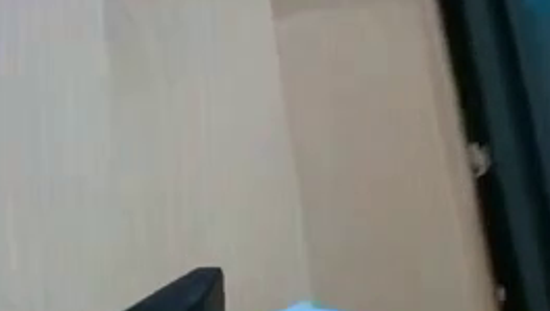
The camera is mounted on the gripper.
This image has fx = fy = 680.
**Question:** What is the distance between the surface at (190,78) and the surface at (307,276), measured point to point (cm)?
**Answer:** approx. 6 cm

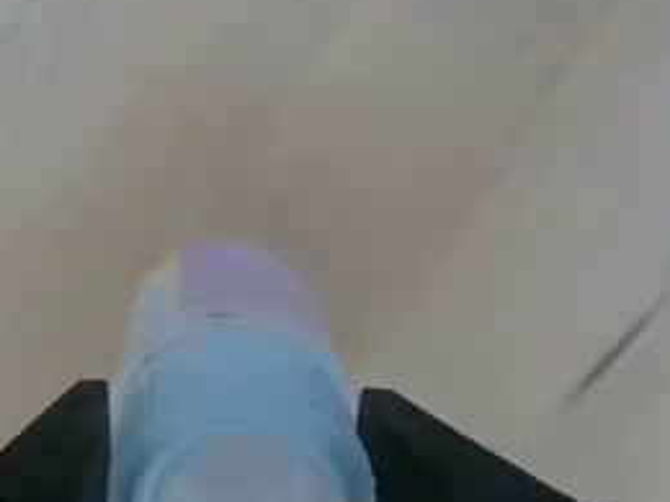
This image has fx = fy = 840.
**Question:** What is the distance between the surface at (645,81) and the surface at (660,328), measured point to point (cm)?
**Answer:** approx. 6 cm

